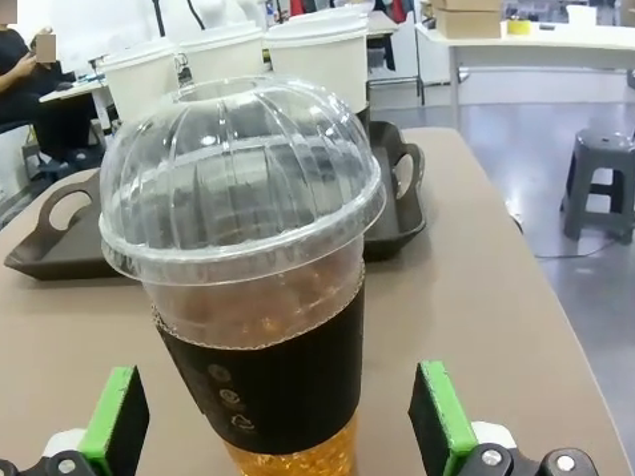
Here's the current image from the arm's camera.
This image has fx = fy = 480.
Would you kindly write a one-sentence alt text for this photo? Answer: A clear plastic cup with a domed lid stands on a table in front of a robot gripper, with a tray and white containers behind it.
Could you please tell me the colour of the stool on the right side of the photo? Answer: Grey
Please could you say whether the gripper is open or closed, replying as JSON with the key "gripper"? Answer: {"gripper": "open"}
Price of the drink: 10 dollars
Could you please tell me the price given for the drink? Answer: 10 dollars
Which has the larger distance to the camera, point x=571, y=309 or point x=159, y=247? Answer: point x=571, y=309
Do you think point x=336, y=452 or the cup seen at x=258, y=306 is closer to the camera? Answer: the cup seen at x=258, y=306
